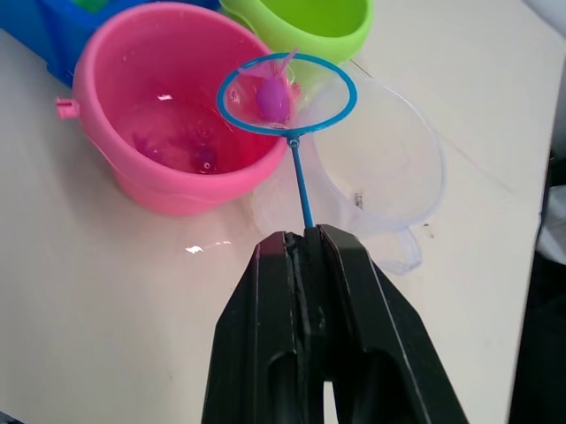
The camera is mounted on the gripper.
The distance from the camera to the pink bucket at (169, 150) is 23.7 centimeters.
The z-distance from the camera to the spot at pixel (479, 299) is 32.1 centimeters.
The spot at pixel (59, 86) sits 23.4 centimeters from the camera.
